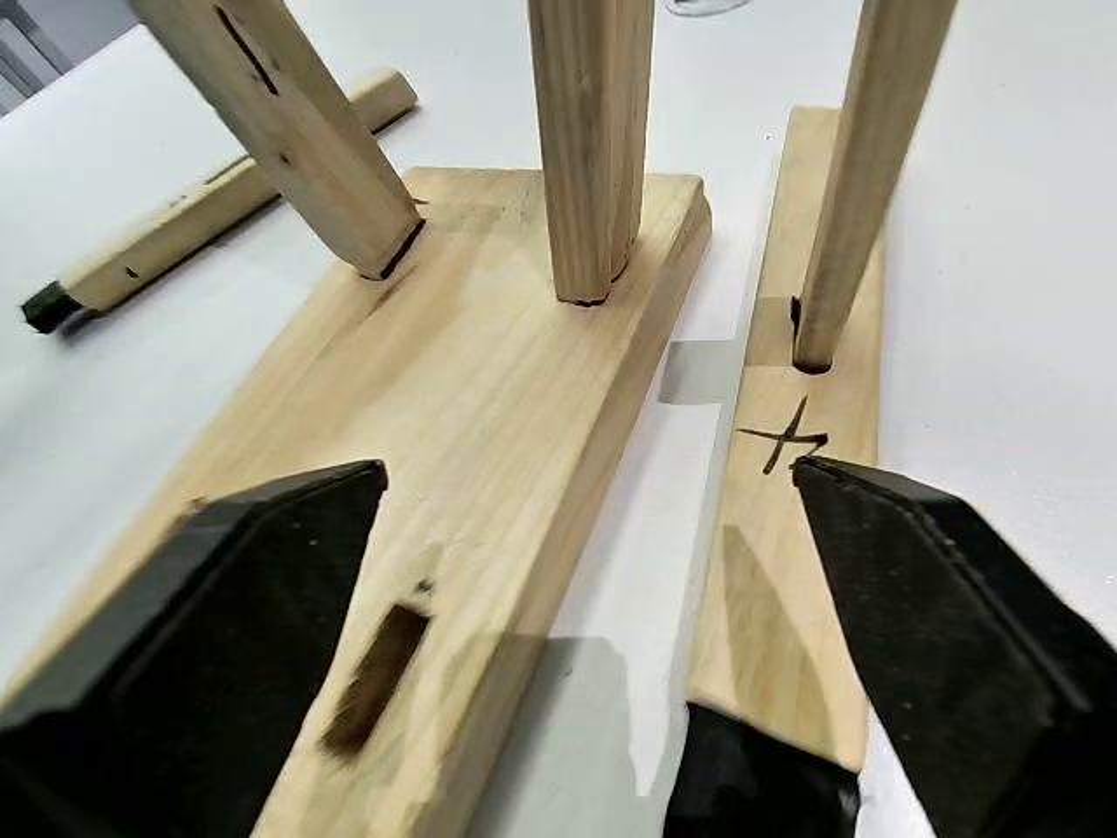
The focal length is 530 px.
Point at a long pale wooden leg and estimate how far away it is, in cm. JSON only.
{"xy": [241, 51], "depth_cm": 14.8}
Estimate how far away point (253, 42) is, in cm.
14.8
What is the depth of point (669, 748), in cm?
12.4
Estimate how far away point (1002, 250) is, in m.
0.17
